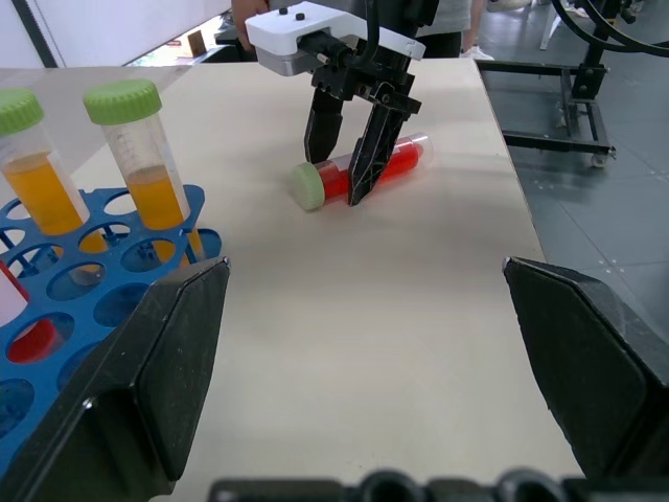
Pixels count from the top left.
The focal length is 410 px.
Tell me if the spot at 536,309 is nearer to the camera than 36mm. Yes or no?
No
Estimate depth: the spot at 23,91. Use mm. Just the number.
210
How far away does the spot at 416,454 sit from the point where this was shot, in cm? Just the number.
17.1
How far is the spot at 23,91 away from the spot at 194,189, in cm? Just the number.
9.8
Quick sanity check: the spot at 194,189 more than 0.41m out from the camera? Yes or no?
No
